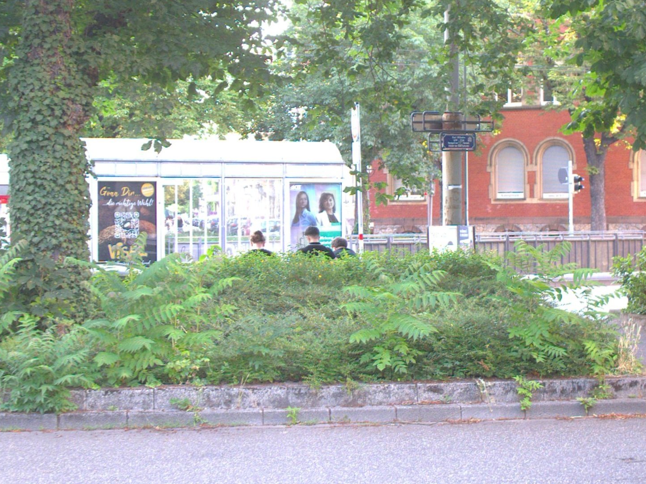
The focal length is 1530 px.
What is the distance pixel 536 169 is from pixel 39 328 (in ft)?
186

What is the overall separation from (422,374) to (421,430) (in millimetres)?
825

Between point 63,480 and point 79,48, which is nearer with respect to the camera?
point 63,480

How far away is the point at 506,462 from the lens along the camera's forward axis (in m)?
9.61

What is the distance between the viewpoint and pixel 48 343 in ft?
36.7

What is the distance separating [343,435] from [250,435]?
0.67 m

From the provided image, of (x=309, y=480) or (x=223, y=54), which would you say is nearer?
(x=309, y=480)

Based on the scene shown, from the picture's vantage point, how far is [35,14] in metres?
13.7

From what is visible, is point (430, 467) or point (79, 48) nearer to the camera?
point (430, 467)

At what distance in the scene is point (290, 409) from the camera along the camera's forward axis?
38.1ft

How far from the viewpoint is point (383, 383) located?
11926 mm

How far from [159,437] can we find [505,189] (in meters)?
57.0

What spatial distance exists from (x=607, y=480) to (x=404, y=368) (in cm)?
320

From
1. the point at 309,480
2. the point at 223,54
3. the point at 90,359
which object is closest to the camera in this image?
the point at 309,480

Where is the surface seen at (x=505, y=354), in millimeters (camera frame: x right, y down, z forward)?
(1441, 880, 12081)

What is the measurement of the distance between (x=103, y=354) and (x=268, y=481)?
11.5 ft

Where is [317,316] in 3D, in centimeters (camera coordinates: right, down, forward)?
(-5, 65, 1334)

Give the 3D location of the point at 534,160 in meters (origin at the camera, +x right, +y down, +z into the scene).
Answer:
(9.23, -3.56, 66.92)

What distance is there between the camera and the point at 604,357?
12.1m

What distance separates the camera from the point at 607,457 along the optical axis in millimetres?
9724

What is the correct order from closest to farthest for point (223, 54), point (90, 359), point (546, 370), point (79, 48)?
1. point (90, 359)
2. point (546, 370)
3. point (79, 48)
4. point (223, 54)

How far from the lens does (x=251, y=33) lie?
15.8m

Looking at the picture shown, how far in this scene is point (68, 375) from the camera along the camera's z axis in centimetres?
1131
